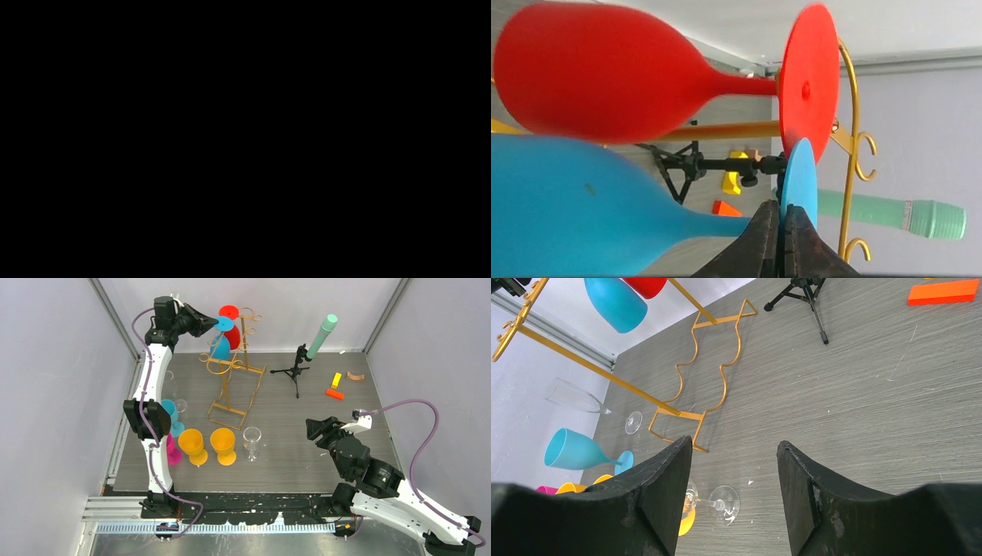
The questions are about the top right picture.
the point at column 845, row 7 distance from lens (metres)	0.527
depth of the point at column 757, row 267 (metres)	0.082
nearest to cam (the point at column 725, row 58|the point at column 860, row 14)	point at column 860, row 14
